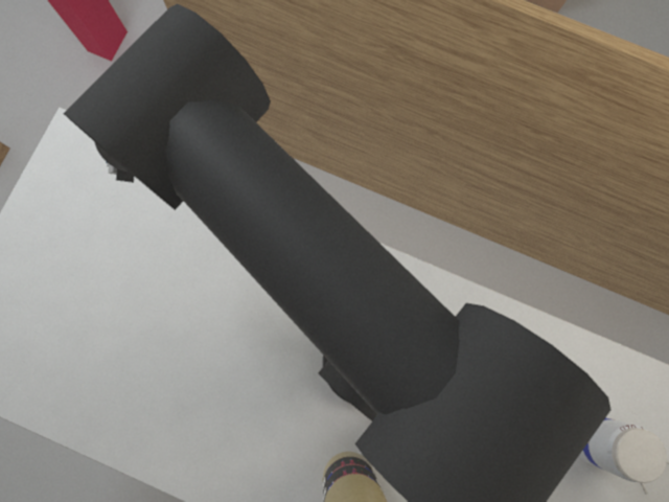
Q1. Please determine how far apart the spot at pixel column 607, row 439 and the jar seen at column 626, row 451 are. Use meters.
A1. roughly 0.030 meters

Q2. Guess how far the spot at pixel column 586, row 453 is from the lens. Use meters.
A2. roughly 0.846 meters

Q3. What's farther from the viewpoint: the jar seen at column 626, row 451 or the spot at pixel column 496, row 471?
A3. the jar seen at column 626, row 451

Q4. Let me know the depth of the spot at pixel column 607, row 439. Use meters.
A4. roughly 0.790 meters

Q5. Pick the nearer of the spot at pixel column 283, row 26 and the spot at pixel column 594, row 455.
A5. the spot at pixel column 594, row 455

